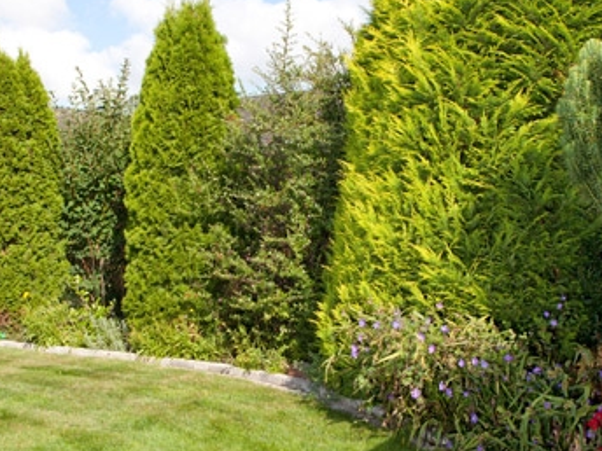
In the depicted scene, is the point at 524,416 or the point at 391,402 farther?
the point at 391,402

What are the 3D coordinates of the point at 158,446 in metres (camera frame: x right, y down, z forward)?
(-0.95, 1.49, 5.29)

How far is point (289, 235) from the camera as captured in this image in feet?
26.2

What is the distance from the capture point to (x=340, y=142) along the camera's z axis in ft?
26.2

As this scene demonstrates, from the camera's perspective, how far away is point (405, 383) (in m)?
5.15

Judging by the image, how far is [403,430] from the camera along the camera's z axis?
546cm

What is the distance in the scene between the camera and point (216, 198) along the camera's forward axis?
8.48 meters

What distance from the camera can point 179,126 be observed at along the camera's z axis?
8.91m

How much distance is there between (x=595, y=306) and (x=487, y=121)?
1598mm

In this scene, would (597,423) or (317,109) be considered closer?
(597,423)

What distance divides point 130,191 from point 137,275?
38.8 inches

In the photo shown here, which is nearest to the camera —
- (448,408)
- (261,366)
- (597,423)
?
(597,423)

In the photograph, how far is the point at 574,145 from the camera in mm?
4384

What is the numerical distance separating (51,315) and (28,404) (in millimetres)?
3639

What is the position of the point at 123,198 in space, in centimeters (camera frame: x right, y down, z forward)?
(-229, -35, 1029)

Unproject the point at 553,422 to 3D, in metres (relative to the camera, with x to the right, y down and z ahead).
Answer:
(1.61, 1.26, 4.71)

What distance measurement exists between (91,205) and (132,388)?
409cm

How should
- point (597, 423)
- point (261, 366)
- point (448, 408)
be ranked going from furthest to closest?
point (261, 366)
point (448, 408)
point (597, 423)

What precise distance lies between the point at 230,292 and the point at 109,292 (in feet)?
9.36

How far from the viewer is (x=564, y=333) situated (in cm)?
543

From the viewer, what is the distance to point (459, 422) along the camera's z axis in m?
5.07

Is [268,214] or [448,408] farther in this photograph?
[268,214]

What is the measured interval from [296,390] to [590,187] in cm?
375
